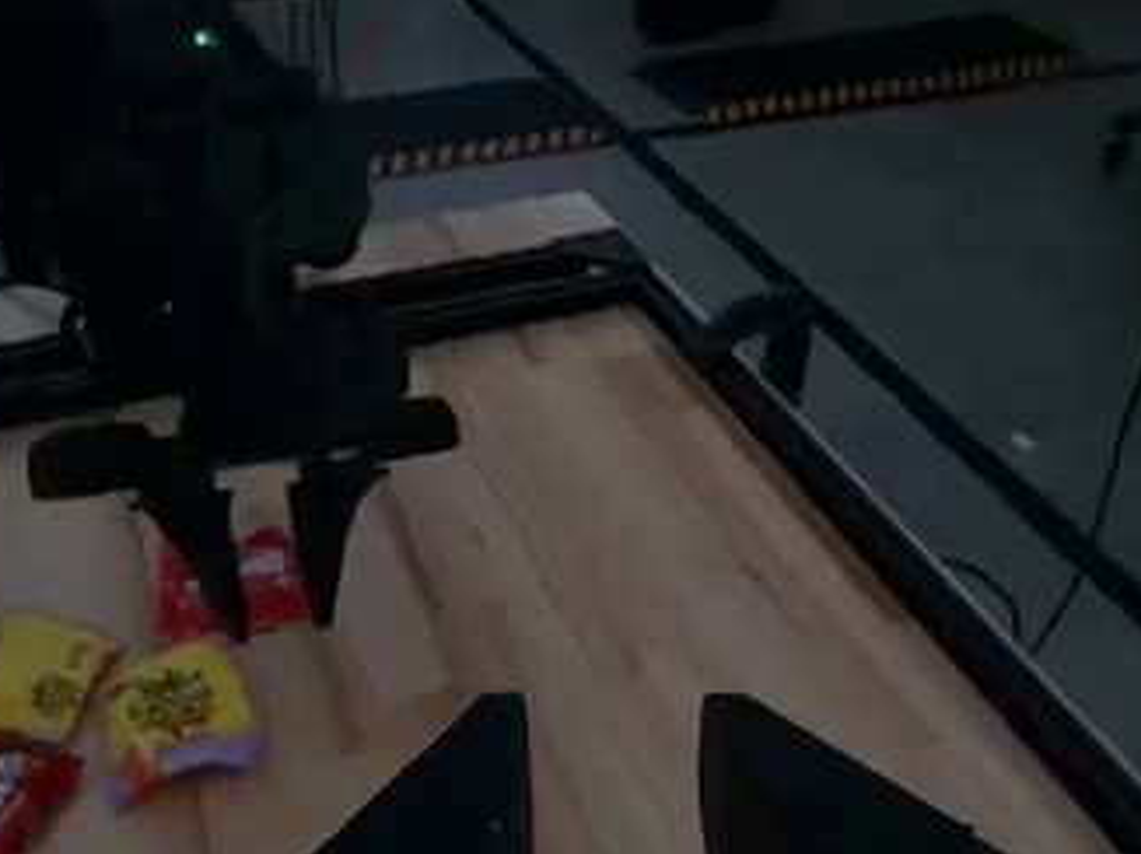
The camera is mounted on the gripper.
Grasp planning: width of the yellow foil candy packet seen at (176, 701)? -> 66 millimeters
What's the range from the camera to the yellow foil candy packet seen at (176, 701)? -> 550 millimeters
